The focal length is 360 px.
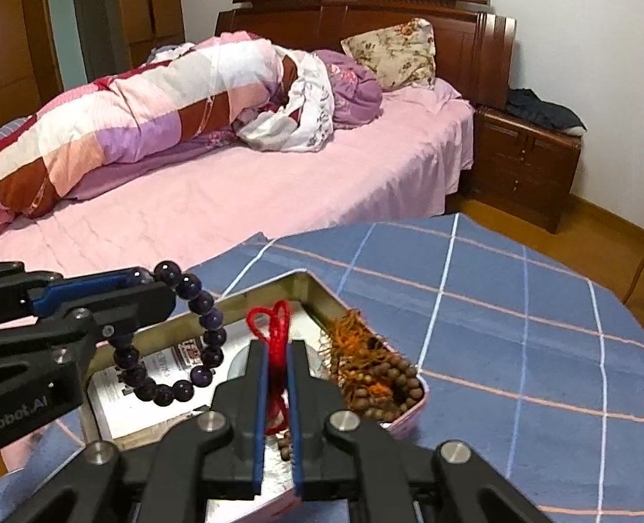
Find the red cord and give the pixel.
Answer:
[275,322]

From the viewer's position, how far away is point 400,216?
1033mm

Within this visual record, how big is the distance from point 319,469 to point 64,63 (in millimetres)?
3870

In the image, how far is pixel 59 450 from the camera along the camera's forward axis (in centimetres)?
18.0

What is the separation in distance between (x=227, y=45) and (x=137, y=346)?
0.962 meters

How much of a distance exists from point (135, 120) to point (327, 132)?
21.51 inches

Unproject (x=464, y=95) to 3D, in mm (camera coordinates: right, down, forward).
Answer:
(726, -802, 1554)

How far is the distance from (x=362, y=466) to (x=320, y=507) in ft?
0.551

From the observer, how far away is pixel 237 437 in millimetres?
72

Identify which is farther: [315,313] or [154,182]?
[154,182]

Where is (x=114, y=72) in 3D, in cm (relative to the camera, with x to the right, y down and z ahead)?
(-171.0, -163.9, 240.2)

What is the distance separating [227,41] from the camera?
90.0 centimetres

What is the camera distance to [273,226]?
0.689 meters

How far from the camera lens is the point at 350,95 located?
3.754 feet

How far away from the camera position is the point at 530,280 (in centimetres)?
34.2

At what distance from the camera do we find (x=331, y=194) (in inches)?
31.57

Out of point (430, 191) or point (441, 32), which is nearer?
point (430, 191)

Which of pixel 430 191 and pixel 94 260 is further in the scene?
pixel 430 191
